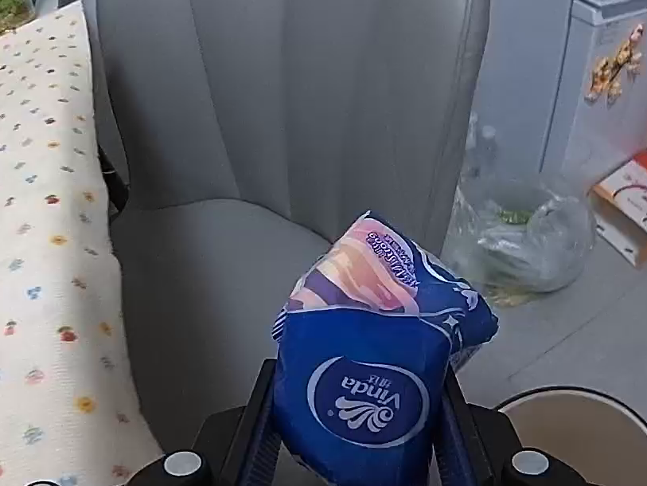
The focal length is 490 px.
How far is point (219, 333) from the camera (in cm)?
50.6
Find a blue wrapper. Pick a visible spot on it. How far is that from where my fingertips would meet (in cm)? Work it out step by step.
Where the fingertips would meet: pixel (351, 377), depth ≈ 13.1 cm
Blue wrapper: pixel (368, 334), depth ≈ 10.6 cm
Ahead = object depth - fingertip depth = 10.6 - 13.1 = -2.5 cm
Right of the fingertips ≈ 0.4 cm
Down from the fingertips ≈ -1.6 cm
Straight-line distance = √(ahead² + right² + down²) = √((-2.5)² + 0.4² + (-1.6)²) = 3.0 cm
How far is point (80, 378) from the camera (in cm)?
16.0
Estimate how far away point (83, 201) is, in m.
0.236
